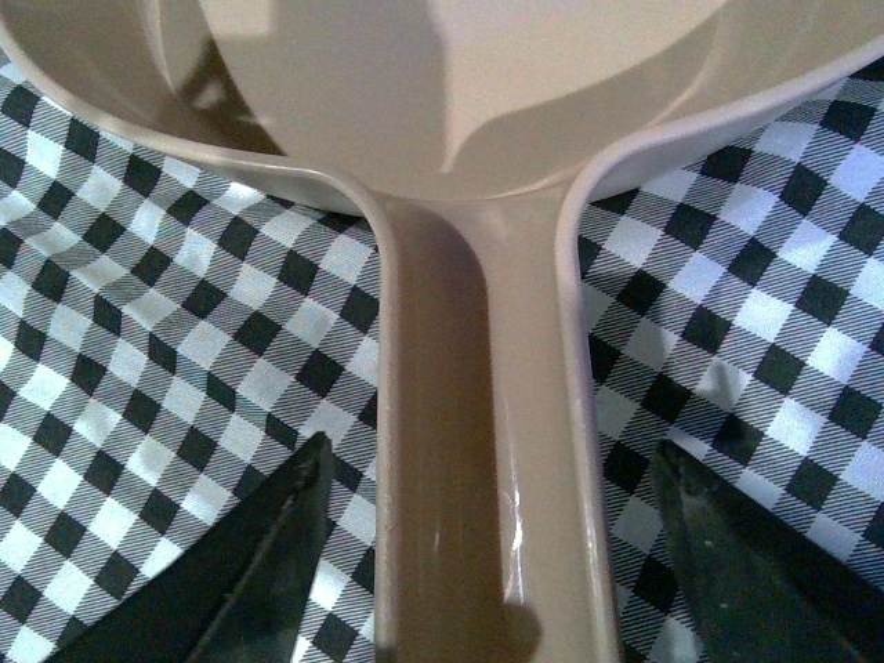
| offset from gripper axis to the beige plastic dustpan | left 2 millimetres, up 44 millimetres |
| fingertip plane to the beige plastic dustpan | 89 millimetres |
